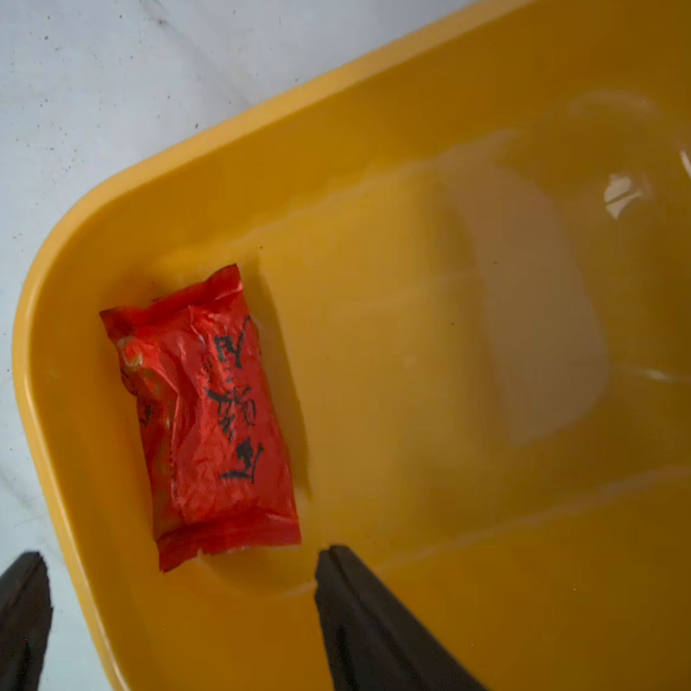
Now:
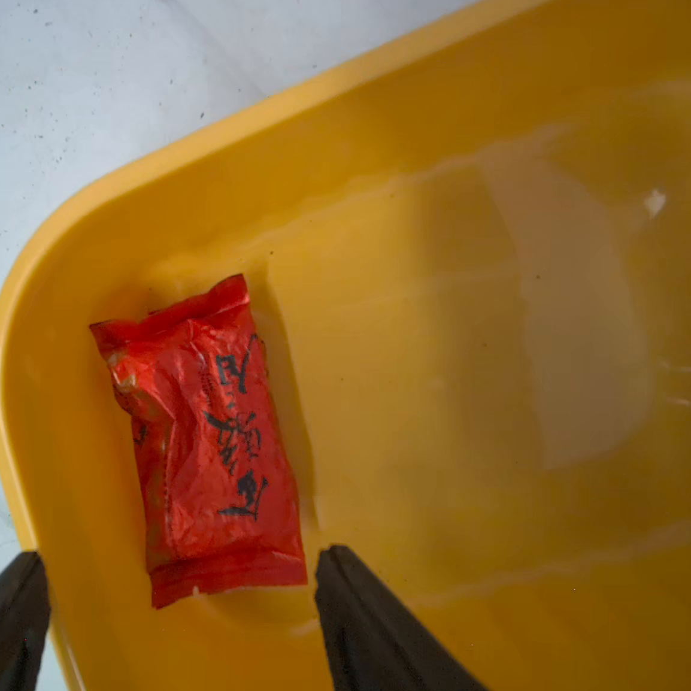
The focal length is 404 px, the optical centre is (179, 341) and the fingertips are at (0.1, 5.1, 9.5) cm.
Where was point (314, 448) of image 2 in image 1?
[305, 423]
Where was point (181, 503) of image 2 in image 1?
[185, 471]
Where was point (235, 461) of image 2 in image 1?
[233, 430]
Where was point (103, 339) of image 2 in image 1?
[112, 325]
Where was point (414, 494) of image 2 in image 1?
[397, 462]
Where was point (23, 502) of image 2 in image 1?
[49, 468]
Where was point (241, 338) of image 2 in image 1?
[236, 319]
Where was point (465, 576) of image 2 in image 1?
[444, 534]
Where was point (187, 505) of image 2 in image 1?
[190, 472]
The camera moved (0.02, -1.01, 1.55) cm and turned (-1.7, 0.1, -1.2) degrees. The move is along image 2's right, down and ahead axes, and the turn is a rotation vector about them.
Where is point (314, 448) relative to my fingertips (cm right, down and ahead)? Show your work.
Match in image 1: (305, 423)
Lens distortion: small
Corrected for the turn = (305, 423) rotated by (1.7, -0.1, 1.2) degrees = (302, 413)
Disparity in y = 413 - 448 = -35 px
Pixels from centre = 413 - 341 = 72 px
Depth = (focal length * move down - pixels from centre * move ahead) / disparity = (404 * (-1.01) - 72 * 1.55) / (-35) = (-408.04 - 111.6) / (-35) = -519.64 / (-35) = 14.8 cm
Right of the camera: about 5.0 cm
Down from the camera: about 3.7 cm
From the fingertips = (right, down, depth) - fingertips = (5.0, 3.7, 14.8) - (0.1, 5.1, 9.5) = (4.9, -1.4, 5.3) cm
Is that point where the fingertips would close? no
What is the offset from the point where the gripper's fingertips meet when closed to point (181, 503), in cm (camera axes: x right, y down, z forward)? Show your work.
Match in image 1: (185, 471)
Lens distortion: small
Corrected for the turn = (185, 471) rotated by (1.7, -0.1, 1.2) degrees = (182, 458)
Disparity in y = 458 - 503 = -45 px
Pixels from centre = 458 - 341 = 117 px
Depth = (focal length * move down - pixels from centre * move ahead) / disparity = (404 * (-1.01) - 117 * 1.55) / (-45) = (-408.04 - 181.35) / (-45) = -589.39 / (-45) = 13.1 cm
Right of the camera: about 0.0 cm
Down from the camera: about 4.9 cm
From the fingertips = (right, down, depth) - fingertips = (0.0, 4.9, 13.1) - (0.1, 5.1, 9.5) = (-0.1, -0.2, 3.6) cm
Is that point where the fingertips would close? no
